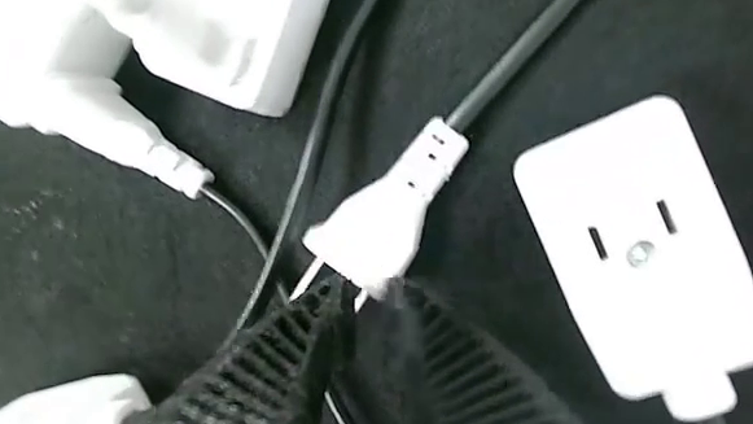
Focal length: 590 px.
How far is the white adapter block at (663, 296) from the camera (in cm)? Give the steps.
Real span ≈ 5.6 cm
Opposite edges: (590, 125), (714, 414)
Span in pixels = √((714 − 590)² + (414 − 125)²) = 314 px
Distance from the camera = focal length × real span ÷ span in pixels = 590 × 5.6 ÷ 314 = 10.5 cm
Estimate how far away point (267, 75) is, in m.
0.12
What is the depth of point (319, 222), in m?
0.14
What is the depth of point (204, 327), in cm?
14.9
